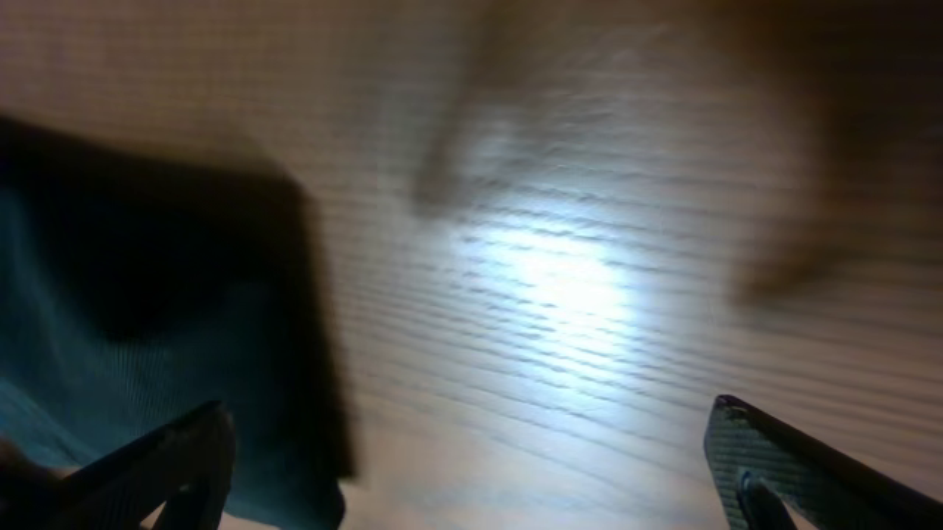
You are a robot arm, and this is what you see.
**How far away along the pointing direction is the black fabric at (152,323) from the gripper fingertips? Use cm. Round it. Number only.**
6

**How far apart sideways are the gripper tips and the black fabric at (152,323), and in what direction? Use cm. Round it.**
left by 10

